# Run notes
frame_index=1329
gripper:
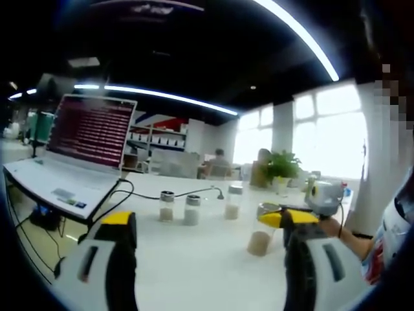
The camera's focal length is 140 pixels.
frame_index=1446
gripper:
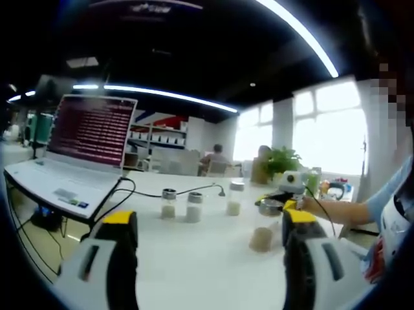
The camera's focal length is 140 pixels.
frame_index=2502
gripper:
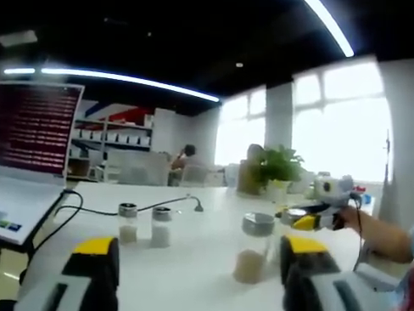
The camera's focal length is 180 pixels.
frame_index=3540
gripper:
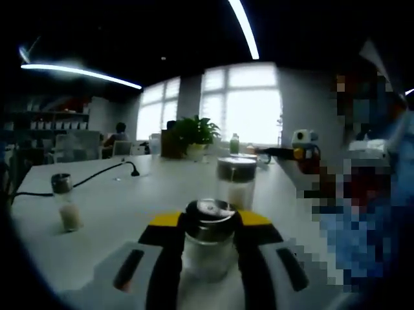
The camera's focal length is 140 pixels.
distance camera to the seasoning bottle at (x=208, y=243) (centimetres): 9.6
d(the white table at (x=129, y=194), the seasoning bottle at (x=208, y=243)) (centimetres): 30.9
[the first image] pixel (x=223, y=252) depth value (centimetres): 25.2
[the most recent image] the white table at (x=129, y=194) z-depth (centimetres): 31.0
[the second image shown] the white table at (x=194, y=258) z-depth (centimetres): 21.2
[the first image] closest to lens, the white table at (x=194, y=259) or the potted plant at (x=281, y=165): white table
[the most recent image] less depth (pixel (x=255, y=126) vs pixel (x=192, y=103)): pixel (x=255, y=126)
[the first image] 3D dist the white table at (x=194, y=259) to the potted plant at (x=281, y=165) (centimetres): 104.5
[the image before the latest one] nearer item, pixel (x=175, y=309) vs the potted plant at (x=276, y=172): pixel (x=175, y=309)
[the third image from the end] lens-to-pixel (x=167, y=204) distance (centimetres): 37.3
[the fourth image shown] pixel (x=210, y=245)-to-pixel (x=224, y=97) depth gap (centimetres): 262.0
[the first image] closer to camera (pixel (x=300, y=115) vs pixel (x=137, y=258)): pixel (x=137, y=258)
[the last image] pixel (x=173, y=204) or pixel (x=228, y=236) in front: pixel (x=228, y=236)
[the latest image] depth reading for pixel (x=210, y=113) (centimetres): 287.6
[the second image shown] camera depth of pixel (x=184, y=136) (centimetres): 531.0
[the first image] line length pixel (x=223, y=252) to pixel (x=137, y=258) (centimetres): 19.1
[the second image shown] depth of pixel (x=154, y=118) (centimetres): 499.5
